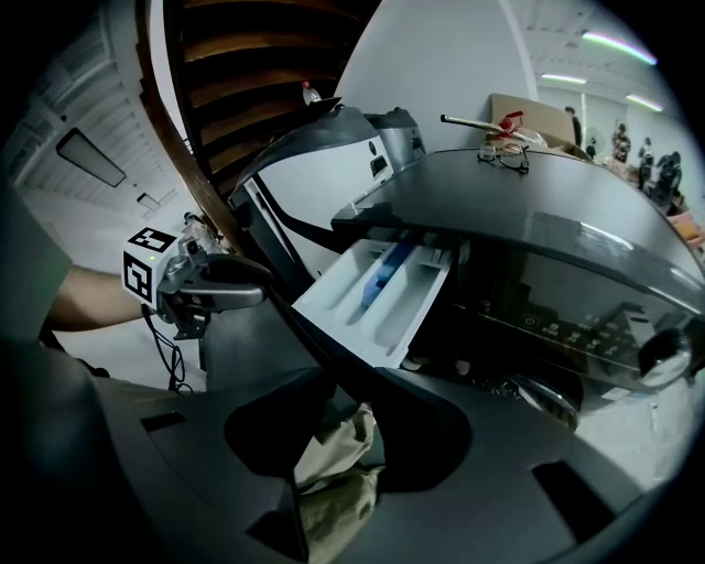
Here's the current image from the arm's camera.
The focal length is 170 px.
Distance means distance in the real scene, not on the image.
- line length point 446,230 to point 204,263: 29.8 cm
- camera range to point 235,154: 95.3 cm
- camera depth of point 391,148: 78.3 cm
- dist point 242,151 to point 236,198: 89.7 cm
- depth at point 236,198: 57.8 cm
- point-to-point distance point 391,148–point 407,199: 88.8 cm
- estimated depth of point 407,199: 22.0 cm
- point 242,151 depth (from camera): 98.1 cm
